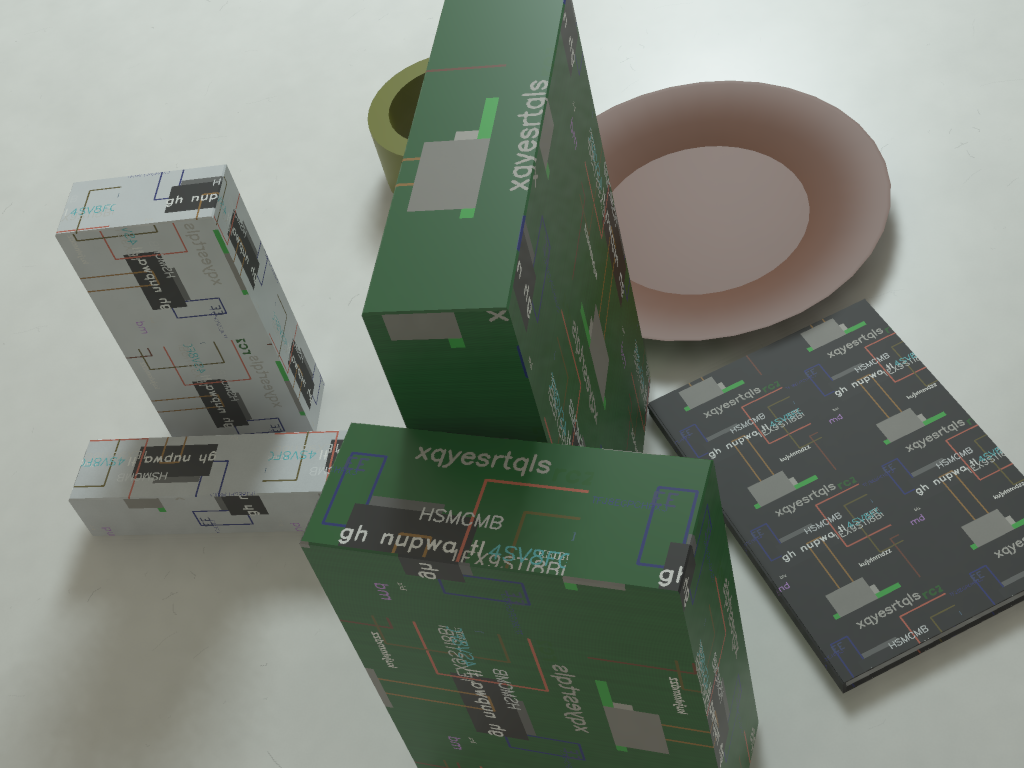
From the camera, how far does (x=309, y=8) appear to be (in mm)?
1187

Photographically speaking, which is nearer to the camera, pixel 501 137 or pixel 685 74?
pixel 501 137

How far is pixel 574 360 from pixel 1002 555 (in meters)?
0.240

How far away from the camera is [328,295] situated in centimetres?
98.1

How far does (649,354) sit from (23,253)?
1.469 ft

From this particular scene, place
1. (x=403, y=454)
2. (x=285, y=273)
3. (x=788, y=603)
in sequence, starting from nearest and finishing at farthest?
(x=403, y=454) → (x=788, y=603) → (x=285, y=273)

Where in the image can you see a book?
(857,491)

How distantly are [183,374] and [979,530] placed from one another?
1.403 ft

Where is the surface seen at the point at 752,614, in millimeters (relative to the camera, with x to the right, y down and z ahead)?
(118, 113, 775)

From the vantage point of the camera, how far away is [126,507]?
34.06 inches

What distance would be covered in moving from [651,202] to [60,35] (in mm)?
533

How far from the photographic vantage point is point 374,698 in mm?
787

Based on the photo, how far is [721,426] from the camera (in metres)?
0.841

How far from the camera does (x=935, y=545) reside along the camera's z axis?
2.519ft

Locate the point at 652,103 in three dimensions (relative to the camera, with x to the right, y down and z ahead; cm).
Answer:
(9.0, -18.0, 101.3)

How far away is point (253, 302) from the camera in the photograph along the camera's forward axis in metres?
0.824

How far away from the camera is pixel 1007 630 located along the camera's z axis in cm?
74.2

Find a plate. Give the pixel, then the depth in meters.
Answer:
(739, 204), 0.955 meters

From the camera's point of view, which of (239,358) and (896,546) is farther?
(239,358)
